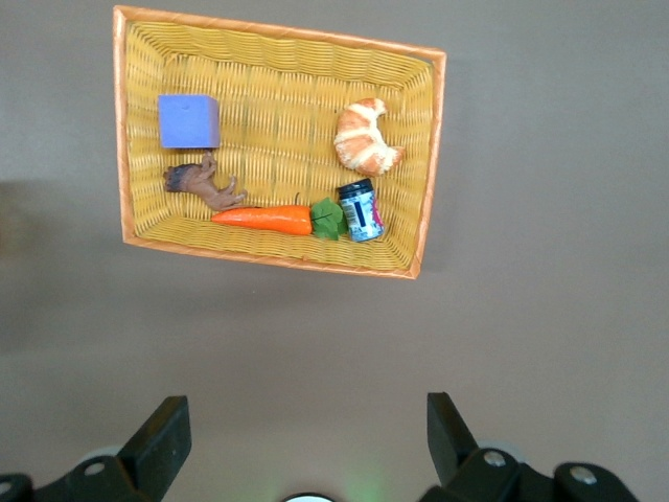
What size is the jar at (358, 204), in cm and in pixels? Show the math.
Actual size ≈ 7.6 cm
Opposite edges: (352, 183), (369, 238)
Apparent size = sqrt((369 - 352)^2 + (238 - 183)^2) = 58 px
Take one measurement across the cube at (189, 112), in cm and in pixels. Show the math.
Actual size ≈ 6.3 cm
Opposite edges: (189, 94), (189, 147)
Apparent size = 147 - 94 = 53 px
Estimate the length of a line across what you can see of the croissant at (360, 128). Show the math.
Actual size ≈ 9.6 cm
Opposite edges: (350, 104), (380, 173)
Apparent size = sqrt((380 - 350)^2 + (173 - 104)^2) = 75 px
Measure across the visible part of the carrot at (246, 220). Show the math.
Actual size ≈ 14.1 cm
Opposite edges: (211, 220), (310, 220)
Apparent size = 310 - 211 = 99 px
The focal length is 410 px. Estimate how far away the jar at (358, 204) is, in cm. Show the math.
Depth = focal length * actual size / apparent size = 410 * 7.6 / 58 = 53.7 cm
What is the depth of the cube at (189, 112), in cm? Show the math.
Depth = focal length * actual size / apparent size = 410 * 6.3 / 53 = 48.7 cm
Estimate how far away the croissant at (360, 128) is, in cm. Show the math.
Depth = focal length * actual size / apparent size = 410 * 9.6 / 75 = 52.5 cm
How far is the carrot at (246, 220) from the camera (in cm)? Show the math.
Depth = focal length * actual size / apparent size = 410 * 14.1 / 99 = 58.4 cm
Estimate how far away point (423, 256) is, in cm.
59.1
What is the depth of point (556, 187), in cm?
57.2
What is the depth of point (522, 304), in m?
0.608
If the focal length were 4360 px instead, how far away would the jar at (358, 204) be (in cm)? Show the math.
Depth = focal length * actual size / apparent size = 4360 * 7.6 / 58 = 571.3 cm
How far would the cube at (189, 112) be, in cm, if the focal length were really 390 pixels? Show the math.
Depth = focal length * actual size / apparent size = 390 * 6.3 / 53 = 46.4 cm
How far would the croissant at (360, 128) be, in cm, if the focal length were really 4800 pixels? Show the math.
Depth = focal length * actual size / apparent size = 4800 * 9.6 / 75 = 614.4 cm
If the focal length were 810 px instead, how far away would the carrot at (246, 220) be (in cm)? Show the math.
Depth = focal length * actual size / apparent size = 810 * 14.1 / 99 = 115.4 cm
